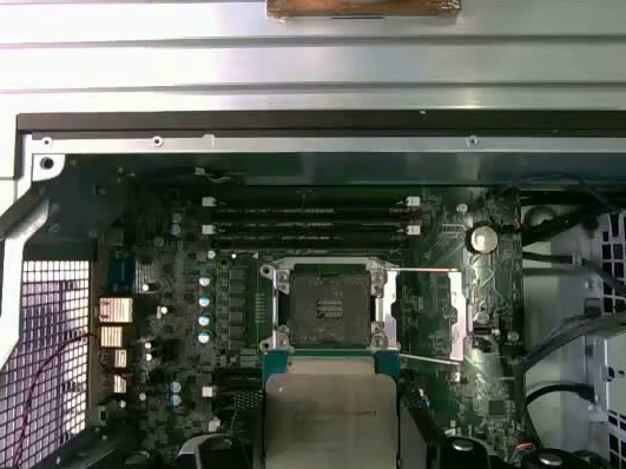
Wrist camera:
Q1. Please identify which of pixel column 302, row 391 and pixel column 0, row 309 is nearest the camera.
A1. Pretty sure it's pixel column 302, row 391.

Q2. Please identify which of pixel column 211, row 378 and pixel column 323, row 415 is nearest the camera.
A2. Pretty sure it's pixel column 323, row 415.

Q3. Please identify which of pixel column 176, row 211 and pixel column 5, row 289 is nearest the camera.
A3. Pretty sure it's pixel column 5, row 289.

Q4. How much distance separates the camera from pixel column 389, row 171? No need to be exact.
A4. 31cm or so.

